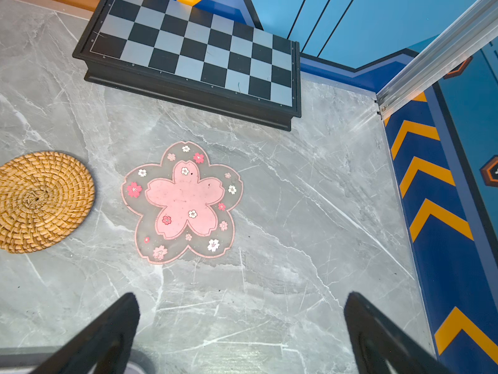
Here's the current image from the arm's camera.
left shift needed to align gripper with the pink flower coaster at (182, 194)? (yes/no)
Yes

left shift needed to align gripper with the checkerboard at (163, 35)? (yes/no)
Yes

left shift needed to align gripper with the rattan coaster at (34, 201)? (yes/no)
Yes

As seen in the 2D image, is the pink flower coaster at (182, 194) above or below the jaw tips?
Above

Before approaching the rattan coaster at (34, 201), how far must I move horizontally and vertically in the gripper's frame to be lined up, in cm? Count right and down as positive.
(-22.3, 3.4)

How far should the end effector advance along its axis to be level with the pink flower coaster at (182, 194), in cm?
18.0

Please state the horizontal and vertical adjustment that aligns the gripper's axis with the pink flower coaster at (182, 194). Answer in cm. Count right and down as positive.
(-7.3, 5.0)

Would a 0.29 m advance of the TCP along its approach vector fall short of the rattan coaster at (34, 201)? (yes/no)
No

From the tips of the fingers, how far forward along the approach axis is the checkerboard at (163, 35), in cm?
30.9

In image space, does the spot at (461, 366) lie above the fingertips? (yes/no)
No

